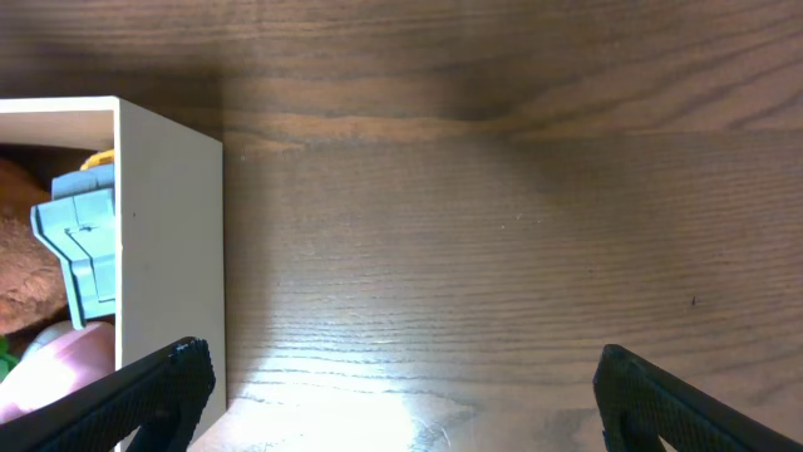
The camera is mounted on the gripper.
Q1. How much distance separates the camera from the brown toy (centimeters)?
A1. It's 21.5 centimeters away.

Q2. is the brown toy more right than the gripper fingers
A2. no

